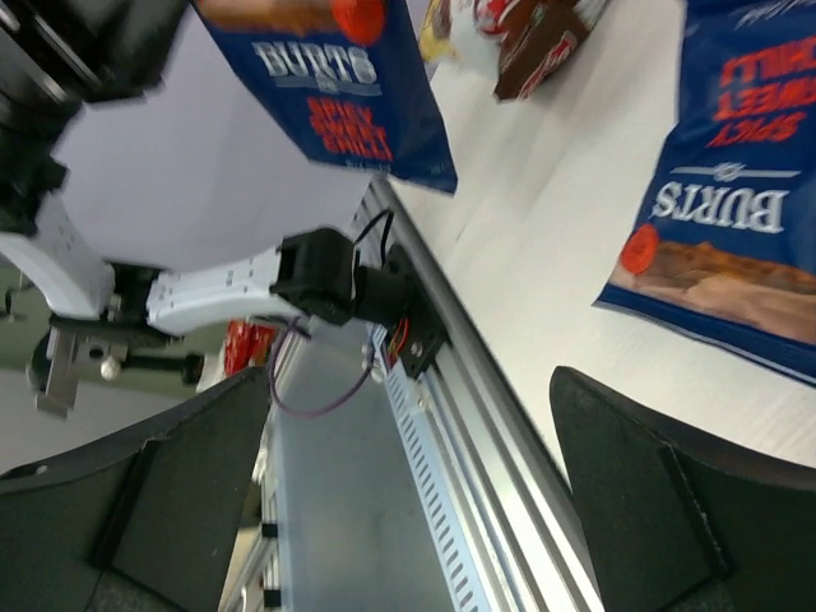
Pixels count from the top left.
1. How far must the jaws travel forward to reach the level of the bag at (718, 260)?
~9.5 centimetres.
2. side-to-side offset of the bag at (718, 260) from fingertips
Right 15.4 centimetres.
